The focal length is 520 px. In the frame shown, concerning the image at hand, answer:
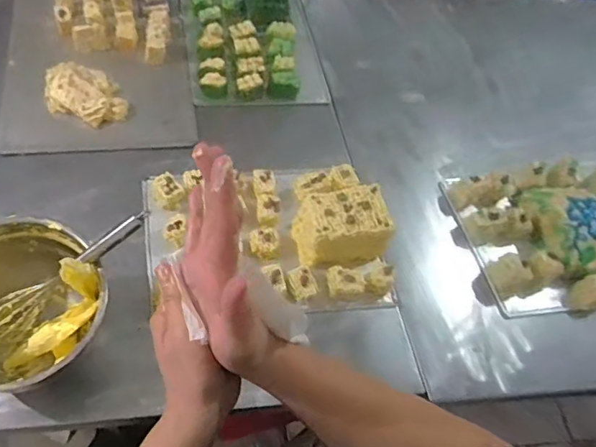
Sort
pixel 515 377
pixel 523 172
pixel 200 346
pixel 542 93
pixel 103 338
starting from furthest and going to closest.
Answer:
pixel 542 93 → pixel 523 172 → pixel 515 377 → pixel 103 338 → pixel 200 346

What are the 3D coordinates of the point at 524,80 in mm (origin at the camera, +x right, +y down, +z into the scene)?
(435, -282, 1153)

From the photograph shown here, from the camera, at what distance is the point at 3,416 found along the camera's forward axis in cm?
57.4

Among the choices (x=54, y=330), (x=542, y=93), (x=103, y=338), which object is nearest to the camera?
(x=54, y=330)

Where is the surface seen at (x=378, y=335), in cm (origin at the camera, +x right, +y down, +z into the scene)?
(10.7, 16.0, 76.2)

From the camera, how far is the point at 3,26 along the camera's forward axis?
925mm

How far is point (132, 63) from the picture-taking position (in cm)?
94.9

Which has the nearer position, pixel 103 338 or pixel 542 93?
pixel 103 338

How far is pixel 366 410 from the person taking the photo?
1.312 ft

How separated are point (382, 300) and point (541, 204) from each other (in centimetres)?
32.6

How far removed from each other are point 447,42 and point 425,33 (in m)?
0.049

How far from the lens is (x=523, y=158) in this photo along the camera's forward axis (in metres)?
1.052

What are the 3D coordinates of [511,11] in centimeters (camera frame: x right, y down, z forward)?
(46.2, -47.5, 130.0)

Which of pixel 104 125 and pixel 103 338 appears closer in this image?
pixel 103 338

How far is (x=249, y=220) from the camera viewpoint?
79.0cm

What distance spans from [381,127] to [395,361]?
42.4cm

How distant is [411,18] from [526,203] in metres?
0.517

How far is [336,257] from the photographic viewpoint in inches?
30.51

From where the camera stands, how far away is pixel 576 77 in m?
1.144

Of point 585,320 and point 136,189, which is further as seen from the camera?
point 585,320

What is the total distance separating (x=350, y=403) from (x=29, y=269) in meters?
0.458

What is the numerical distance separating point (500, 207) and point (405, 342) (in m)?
0.323

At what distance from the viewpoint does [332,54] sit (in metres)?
1.110
